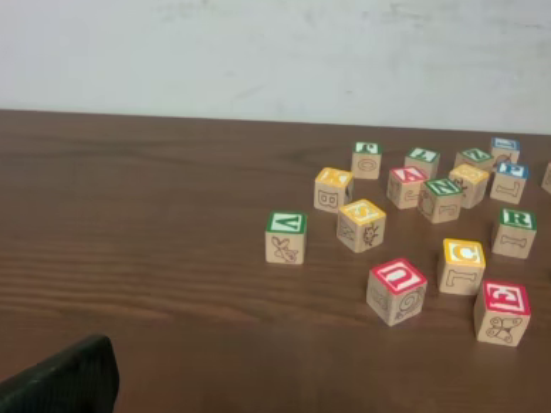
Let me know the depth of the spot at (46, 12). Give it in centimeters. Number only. 58.9
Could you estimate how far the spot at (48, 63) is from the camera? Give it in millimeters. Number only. 624
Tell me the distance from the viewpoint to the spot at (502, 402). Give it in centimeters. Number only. 26.3
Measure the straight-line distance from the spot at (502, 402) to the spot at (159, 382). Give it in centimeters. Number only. 20.7
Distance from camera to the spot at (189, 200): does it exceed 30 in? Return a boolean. False
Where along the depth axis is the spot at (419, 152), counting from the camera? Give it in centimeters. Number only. 47.4
